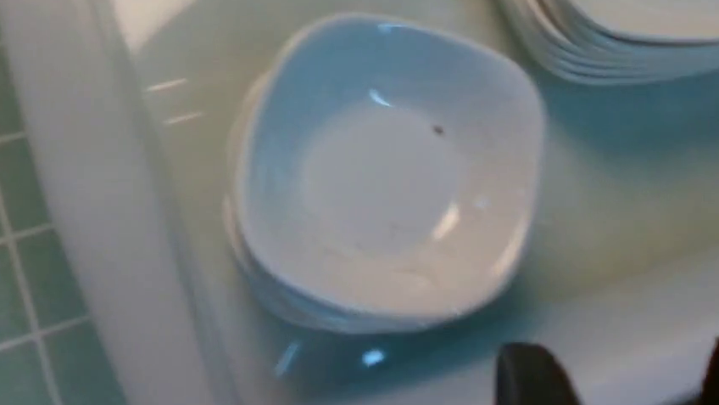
Which has more distance from the camera: the point at column 107, row 210 or the point at column 559, row 280?
Probably the point at column 559, row 280.
Where along the depth axis is the point at column 454, row 340, counting from the camera? A rough figure will do.
The depth is 0.38 metres.
The point at column 405, row 364: more than 0.6 metres from the lens or not? Reply YES or NO.
NO
Determine the distance from the point at column 405, row 364 to the point at column 107, row 210. A rough figure will do.
0.19 metres or so.
Which is the far one, the point at column 347, row 335 or the point at column 424, row 320?
The point at column 347, row 335 lies farther out.
What depth does the camera see the point at column 681, row 100 at? A rough figure will do.
0.43 metres, roughly.
The point at column 454, row 340 and the point at column 681, row 100: distance? A rough figure will do.
Approximately 0.19 metres.
